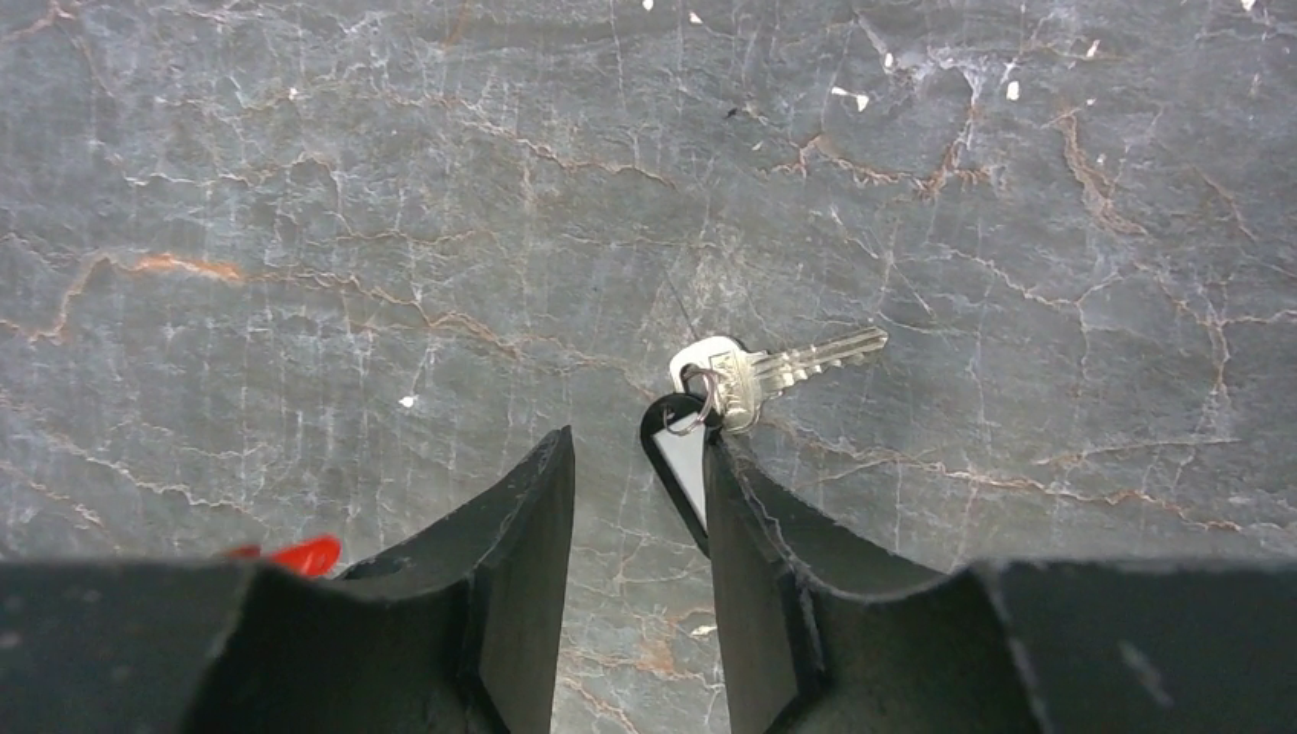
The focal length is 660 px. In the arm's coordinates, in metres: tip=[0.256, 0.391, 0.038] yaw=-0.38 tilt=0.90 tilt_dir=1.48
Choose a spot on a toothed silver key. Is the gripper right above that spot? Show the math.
Toothed silver key: pixel (759, 373)
Going straight down, the gripper lands at: (670, 430)
Gap right in the image ≈ 0.023 m
Gap up in the image ≈ 0.016 m
Image right, in the arm's axes = (cos(yaw), sin(yaw)) = (cos(-0.38), sin(-0.38)) = (0.929, -0.371)
Image up, in the arm's axes = (-sin(yaw), cos(yaw)) = (0.371, 0.929)
Move = gap right × image right + gap up × image up = 0.023 × (0.929, -0.371) + 0.016 × (0.371, 0.929) = (0.027, 0.006) m
Target = tip + move = (0.256, 0.391) + (0.027, 0.006) = (0.283, 0.397) m
Length of the move = √(0.027² + 0.006²) = 0.028 m
Lined up (within 0.02 m)? 0.028 ≥ 0.02, so no
